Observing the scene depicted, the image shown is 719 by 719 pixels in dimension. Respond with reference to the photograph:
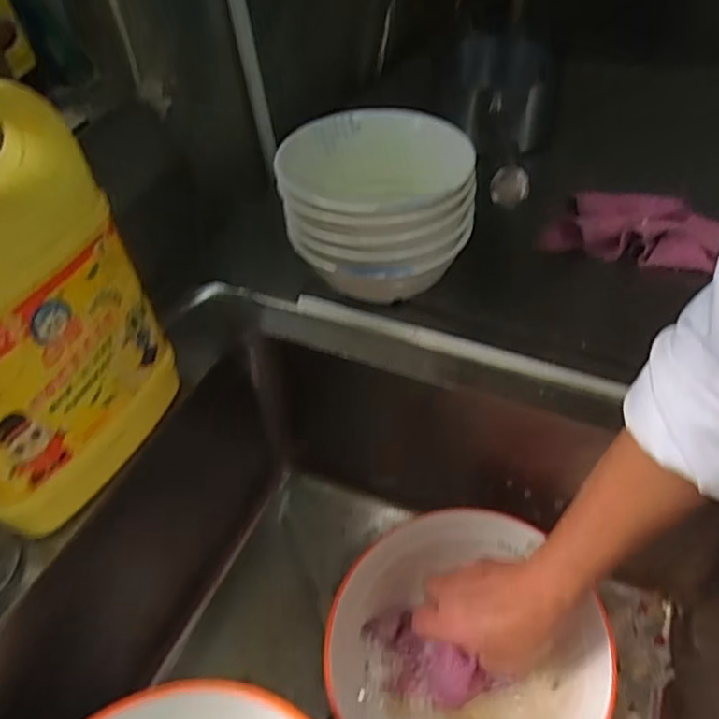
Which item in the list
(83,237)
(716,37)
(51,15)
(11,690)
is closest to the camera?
(83,237)

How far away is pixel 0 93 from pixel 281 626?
448 millimetres

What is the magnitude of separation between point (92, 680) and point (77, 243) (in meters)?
0.413

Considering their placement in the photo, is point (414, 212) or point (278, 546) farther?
point (278, 546)

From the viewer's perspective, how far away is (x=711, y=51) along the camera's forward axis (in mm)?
1074

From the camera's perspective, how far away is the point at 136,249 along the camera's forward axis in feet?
1.822

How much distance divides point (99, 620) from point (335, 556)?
21.1 centimetres

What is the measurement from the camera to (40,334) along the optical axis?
1.094 ft

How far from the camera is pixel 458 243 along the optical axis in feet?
1.484

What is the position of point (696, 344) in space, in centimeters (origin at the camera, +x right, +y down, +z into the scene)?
(17.9, -0.8, 30.7)

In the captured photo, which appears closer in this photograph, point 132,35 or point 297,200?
point 297,200

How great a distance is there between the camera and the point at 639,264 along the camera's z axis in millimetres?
514

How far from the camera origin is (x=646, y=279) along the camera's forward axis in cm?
50.6

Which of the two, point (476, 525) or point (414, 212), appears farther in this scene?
point (476, 525)

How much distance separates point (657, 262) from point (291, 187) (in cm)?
32.1

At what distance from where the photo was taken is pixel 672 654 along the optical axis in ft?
1.635

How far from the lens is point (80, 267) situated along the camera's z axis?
0.346 meters

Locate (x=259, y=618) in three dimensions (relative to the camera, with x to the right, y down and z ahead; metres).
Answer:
(-0.086, 0.228, 0.553)

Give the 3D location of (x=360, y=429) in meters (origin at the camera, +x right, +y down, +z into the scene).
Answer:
(0.003, 0.066, 0.579)

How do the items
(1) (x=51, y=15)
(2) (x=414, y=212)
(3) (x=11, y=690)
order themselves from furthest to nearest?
1. (3) (x=11, y=690)
2. (1) (x=51, y=15)
3. (2) (x=414, y=212)

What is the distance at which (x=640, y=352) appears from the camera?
448 millimetres

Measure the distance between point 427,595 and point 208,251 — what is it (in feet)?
1.175

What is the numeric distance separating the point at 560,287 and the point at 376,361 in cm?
17.5
